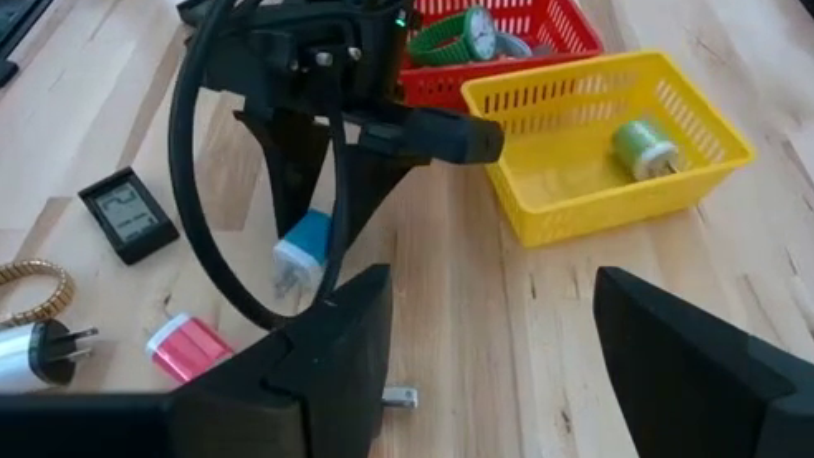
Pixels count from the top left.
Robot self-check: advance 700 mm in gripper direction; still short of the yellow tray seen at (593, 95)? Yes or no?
no
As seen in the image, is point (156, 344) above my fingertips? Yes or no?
No.
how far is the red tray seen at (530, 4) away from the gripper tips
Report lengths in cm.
39.5 cm from the fingertips.
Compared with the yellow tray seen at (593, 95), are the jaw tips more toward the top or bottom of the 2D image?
The jaw tips are nearer the bottom of the 2D image than the yellow tray seen at (593, 95).
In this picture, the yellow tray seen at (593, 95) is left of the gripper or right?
right
